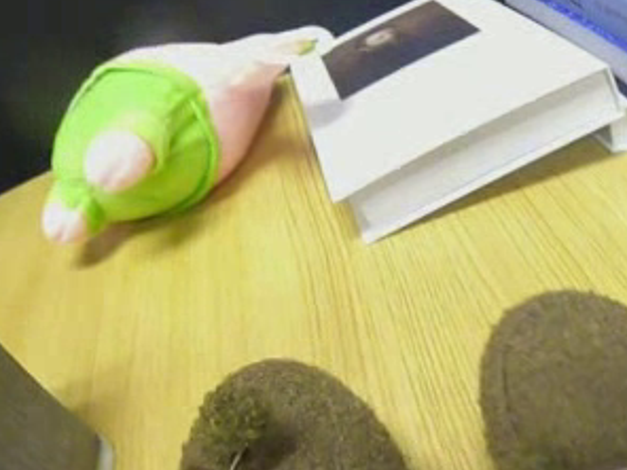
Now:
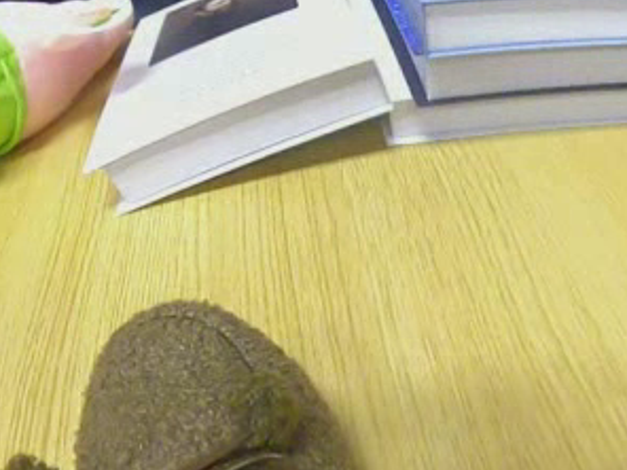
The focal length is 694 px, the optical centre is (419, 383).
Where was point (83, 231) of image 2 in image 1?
[334, 264]
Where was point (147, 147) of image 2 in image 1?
[397, 170]
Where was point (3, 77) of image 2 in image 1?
[195, 118]
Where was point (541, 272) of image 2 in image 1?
out of view
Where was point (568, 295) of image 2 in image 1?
out of view
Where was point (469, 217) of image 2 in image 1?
out of view
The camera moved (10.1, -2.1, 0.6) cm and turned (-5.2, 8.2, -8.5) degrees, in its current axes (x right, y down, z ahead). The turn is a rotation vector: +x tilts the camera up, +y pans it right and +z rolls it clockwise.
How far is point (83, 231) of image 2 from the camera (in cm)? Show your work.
Match in image 1: (334, 264)
Lens distortion: too large to triangulate
Depth by eye ~ 34.0 cm
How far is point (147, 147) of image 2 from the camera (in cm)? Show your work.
Match in image 1: (397, 170)
Lens distortion: too large to triangulate
Depth by eye ~ 31.7 cm
